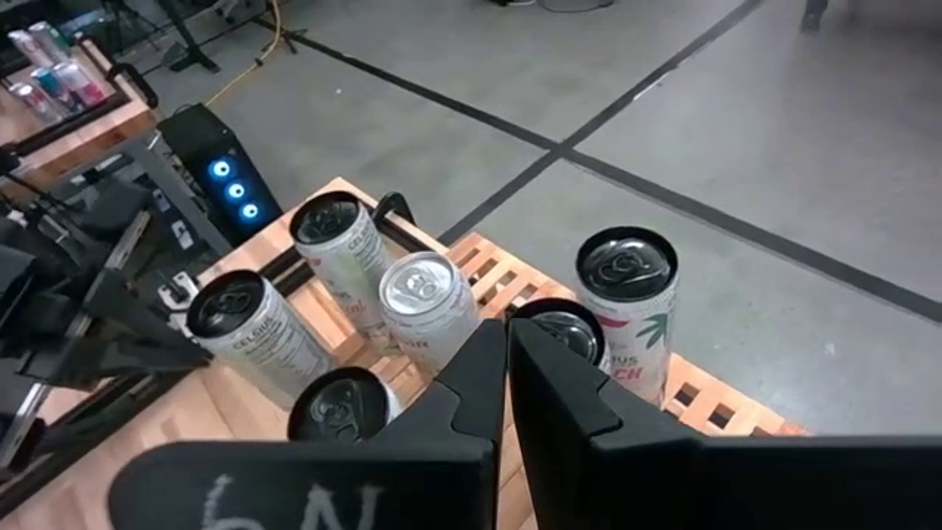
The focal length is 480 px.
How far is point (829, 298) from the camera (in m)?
1.443
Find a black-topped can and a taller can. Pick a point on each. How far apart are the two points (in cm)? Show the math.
Black-topped can: at (348, 405), depth: about 24.0 cm
Taller can: at (334, 234), depth: about 33.2 cm
Offset in the image plane: about 9.6 cm
Depth offset = 33.2 - 24.0 = 9.2 cm
Straight-line distance = sqrt(offset in the image plane^2 + depth offset^2) = sqrt(9.6^2 + 9.2^2) = 13.3 cm
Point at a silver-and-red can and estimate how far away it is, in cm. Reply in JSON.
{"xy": [77, 80], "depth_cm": 141.4}
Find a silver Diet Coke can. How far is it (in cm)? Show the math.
Pixel: (430, 306)
Edge pixels: (395, 337), (463, 276)
Size in pixels = sqrt((463 - 395)^2 + (337 - 276)^2) = 91 px
True size: about 6.2 cm
Distance from the camera = focal length * true size / size in pixels = 480 * 6.2 / 91 = 32.7 cm
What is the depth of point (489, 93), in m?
2.623
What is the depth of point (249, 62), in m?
3.660
